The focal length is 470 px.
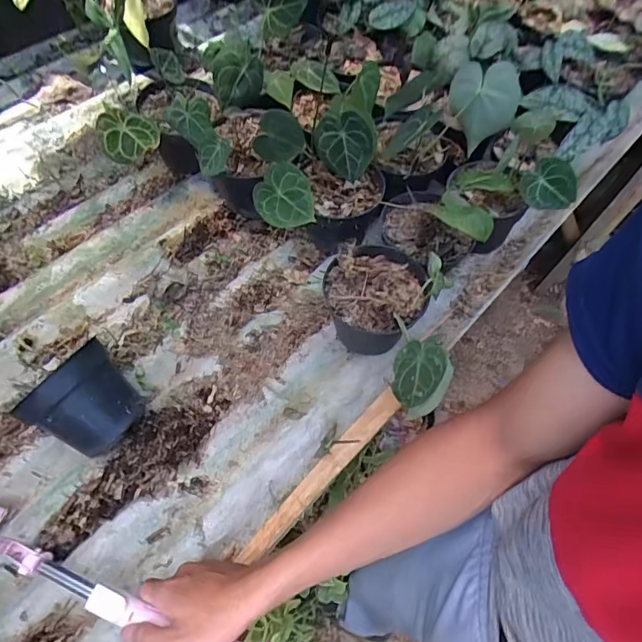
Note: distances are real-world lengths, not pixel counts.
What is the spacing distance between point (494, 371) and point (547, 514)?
4.244ft

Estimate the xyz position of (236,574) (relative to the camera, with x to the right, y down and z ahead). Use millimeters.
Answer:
(-76, 228, 427)

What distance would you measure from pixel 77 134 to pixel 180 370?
550 mm

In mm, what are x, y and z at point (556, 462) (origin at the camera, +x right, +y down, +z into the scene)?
(178, 106, 357)

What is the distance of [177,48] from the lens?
101.9 centimetres

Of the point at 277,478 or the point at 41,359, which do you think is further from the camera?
the point at 41,359

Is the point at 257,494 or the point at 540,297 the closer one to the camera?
the point at 257,494

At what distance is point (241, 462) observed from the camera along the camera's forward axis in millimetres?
581

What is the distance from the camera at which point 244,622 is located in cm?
39.6

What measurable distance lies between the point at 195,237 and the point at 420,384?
436mm

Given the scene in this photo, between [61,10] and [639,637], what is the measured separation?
125.2 cm

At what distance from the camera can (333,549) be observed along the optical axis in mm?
401

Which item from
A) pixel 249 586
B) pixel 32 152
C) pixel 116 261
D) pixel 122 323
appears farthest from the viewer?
pixel 32 152

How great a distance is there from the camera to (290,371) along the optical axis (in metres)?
0.629

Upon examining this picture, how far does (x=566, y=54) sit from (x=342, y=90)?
1.322 ft

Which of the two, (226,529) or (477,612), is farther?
(226,529)

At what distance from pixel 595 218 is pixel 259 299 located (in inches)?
42.22

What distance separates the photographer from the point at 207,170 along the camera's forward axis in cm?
68.5

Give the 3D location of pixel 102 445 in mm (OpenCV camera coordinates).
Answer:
(-247, 141, 535)

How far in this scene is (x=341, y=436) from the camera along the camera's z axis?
1.961 feet

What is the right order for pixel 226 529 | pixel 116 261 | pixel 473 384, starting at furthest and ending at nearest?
pixel 473 384 → pixel 116 261 → pixel 226 529

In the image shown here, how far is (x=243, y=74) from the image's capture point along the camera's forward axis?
72.6 centimetres

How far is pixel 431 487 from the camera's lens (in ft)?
1.282
